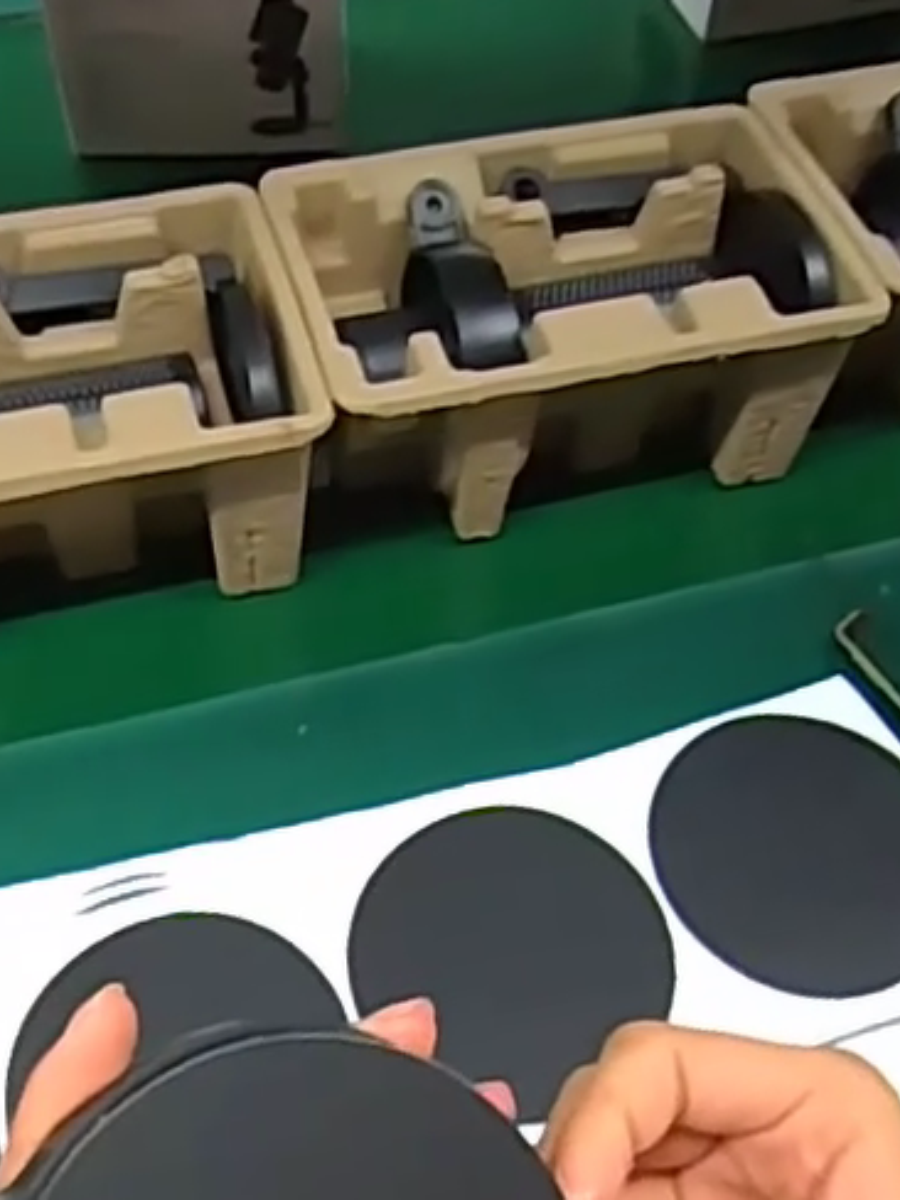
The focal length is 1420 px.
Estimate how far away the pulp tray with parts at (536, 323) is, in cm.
61.1
